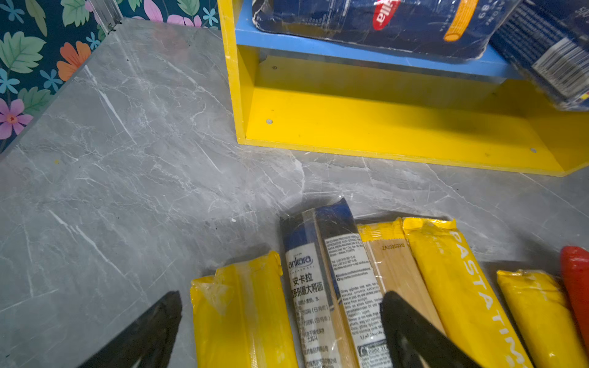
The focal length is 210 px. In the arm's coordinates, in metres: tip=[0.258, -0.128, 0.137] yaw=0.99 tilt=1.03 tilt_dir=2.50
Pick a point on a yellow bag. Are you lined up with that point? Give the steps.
Yellow bag: pixel (238, 303)
Where the gripper would land, going straight down: (269, 315)
Gap right in the picture ≈ -0.028 m
Gap up in the picture ≈ 0.008 m
Picture right, in the arm's axes = (cos(yaw), sin(yaw)) = (cos(0.99), sin(0.99)) = (0.549, 0.836)
Picture up, in the arm's axes = (-sin(yaw), cos(yaw)) = (-0.836, 0.549)
Move = gap right × picture right + gap up × picture up = -0.028 × (0.549, 0.836) + 0.008 × (-0.836, 0.549) = (-0.022, -0.019) m
Target = tip + move = (0.258, -0.128) + (-0.022, -0.019) = (0.236, -0.147) m
Length of the move = √((-0.022)² + (-0.019)²) = 0.029 m
Lined up (within 0.02 m)? 0.029 ≥ 0.02, so no
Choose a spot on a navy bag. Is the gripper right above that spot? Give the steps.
Navy bag: pixel (318, 287)
Where the gripper would land, going straight down: (269, 315)
Gap right in the picture ≈ 0.044 m
Gap up in the picture ≈ 0.019 m
Picture right, in the arm's axes = (cos(yaw), sin(yaw)) = (cos(0.99), sin(0.99)) = (0.549, 0.836)
Picture up, in the arm's axes = (-sin(yaw), cos(yaw)) = (-0.836, 0.549)
Move = gap right × picture right + gap up × picture up = 0.044 × (0.549, 0.836) + 0.019 × (-0.836, 0.549) = (0.008, 0.047) m
Target = tip + move = (0.258, -0.128) + (0.008, 0.047) = (0.266, -0.081) m
Length of the move = √(0.008² + 0.047²) = 0.048 m
Lined up (within 0.02 m)? 0.048 ≥ 0.02, so no
